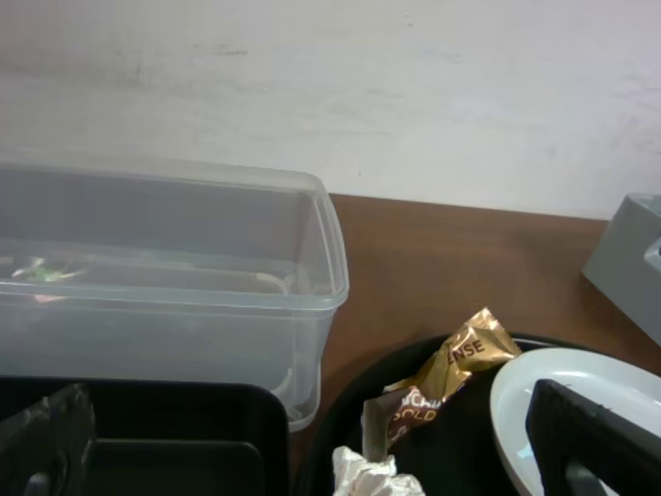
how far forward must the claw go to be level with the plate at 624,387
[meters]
0.193 m.
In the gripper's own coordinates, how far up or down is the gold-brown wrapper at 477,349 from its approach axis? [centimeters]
Down 14.1 cm.
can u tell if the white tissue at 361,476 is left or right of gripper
Right.
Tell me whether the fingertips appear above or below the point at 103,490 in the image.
Above.
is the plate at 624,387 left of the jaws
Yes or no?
No.
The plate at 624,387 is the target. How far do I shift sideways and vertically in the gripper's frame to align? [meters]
Right 0.242 m; down 0.177 m.
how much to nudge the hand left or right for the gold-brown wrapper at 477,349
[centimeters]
Right 12.1 cm.
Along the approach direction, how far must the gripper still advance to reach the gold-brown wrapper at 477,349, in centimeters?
19.5 cm.
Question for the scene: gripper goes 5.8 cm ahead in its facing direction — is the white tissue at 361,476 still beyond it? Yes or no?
Yes.
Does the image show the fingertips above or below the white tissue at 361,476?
Above.
